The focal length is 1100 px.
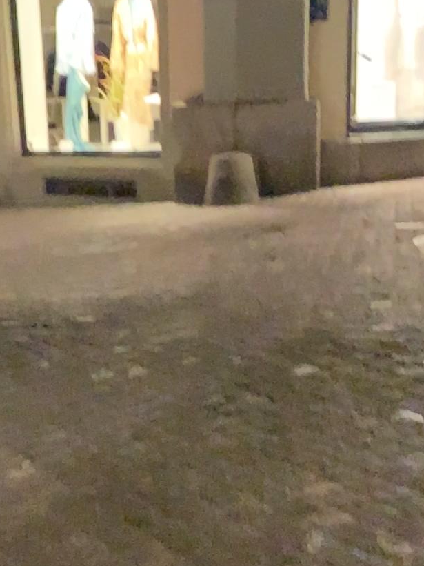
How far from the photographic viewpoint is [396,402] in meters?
3.49

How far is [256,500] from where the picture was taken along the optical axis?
2.90m

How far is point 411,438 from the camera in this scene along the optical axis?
3.21 metres

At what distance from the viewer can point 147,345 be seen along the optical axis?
4262 millimetres

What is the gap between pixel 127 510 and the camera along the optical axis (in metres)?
2.91
